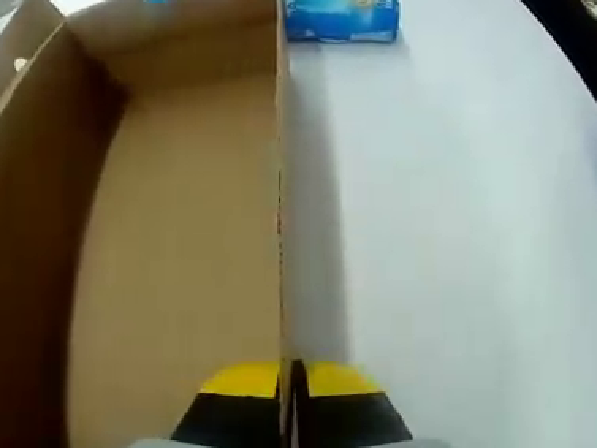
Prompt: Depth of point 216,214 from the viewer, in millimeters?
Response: About 176mm.

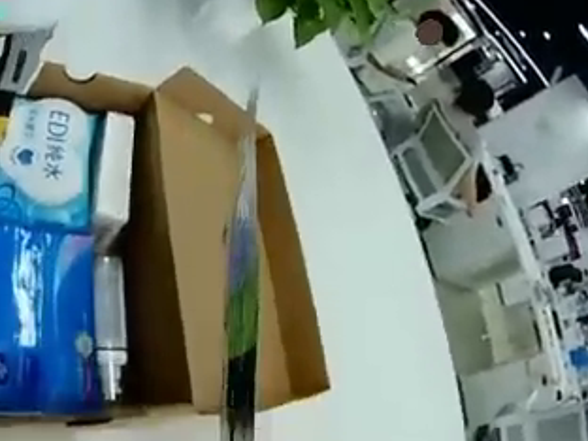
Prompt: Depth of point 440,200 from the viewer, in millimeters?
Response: About 2329mm.

